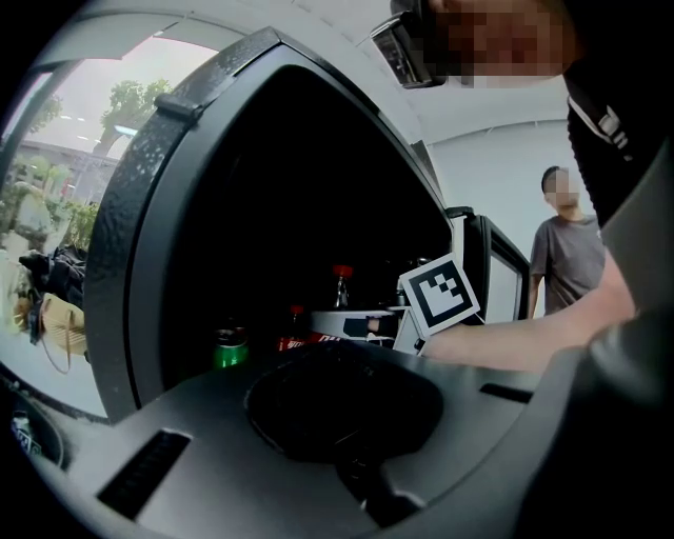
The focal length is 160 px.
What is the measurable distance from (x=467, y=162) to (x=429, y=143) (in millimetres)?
577

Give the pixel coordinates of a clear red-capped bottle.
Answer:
[339,283]

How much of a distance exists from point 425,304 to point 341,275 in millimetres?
109

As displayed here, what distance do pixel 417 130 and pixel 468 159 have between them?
71.6cm

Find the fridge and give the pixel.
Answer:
(138, 264)

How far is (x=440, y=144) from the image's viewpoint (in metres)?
1.512

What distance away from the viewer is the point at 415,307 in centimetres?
14.2

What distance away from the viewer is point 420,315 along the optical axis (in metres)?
0.139

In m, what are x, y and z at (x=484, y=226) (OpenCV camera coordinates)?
(0.251, -0.072, 0.211)

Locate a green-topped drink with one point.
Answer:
(230, 348)

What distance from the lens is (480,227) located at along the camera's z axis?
0.212 m

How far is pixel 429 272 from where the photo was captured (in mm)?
149

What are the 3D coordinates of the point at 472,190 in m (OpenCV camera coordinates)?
(1.348, -0.794, 1.226)

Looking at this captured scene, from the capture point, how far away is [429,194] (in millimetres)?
174

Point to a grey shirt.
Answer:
(569, 264)

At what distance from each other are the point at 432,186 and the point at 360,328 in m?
0.204

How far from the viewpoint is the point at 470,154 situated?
1238mm

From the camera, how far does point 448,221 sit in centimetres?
22.8
